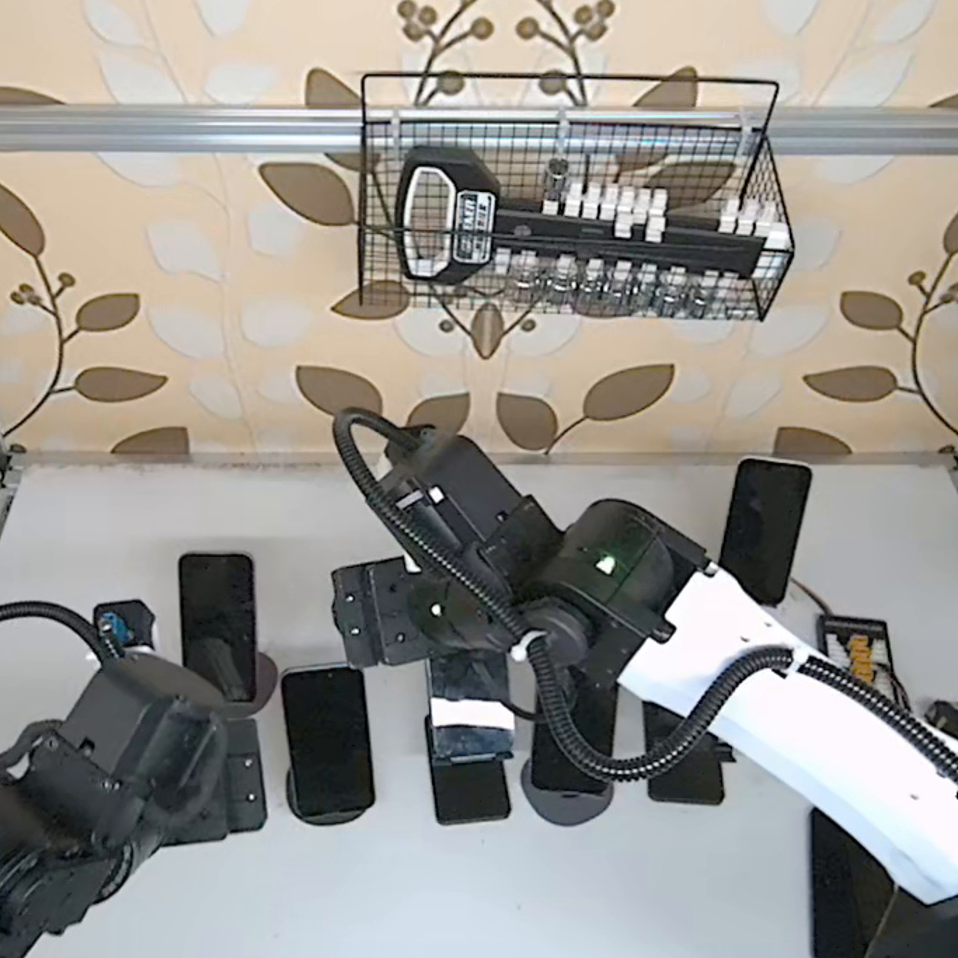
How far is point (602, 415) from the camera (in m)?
1.222
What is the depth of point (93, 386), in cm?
119.8
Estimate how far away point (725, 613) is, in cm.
50.0
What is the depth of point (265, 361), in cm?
116.1
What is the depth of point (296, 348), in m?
1.144
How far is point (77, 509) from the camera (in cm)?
120.4
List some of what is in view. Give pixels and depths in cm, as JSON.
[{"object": "far left black phone", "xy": [216, 608], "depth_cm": 97.3}]
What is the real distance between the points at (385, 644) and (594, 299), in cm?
42.3
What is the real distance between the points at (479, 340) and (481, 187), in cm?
31.5
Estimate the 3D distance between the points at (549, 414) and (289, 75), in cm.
48.0
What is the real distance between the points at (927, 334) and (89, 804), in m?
1.025
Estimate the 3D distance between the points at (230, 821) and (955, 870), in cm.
38.9
